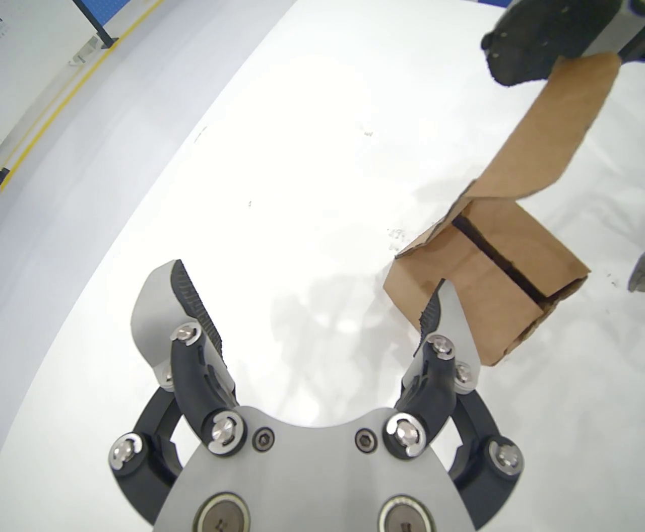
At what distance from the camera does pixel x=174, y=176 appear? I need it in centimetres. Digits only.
31

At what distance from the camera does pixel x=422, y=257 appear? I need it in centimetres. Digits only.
14

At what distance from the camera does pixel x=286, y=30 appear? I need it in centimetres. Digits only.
36

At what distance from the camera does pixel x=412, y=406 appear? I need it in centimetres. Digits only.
6

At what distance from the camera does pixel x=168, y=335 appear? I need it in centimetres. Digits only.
7

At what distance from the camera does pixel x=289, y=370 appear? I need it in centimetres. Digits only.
22

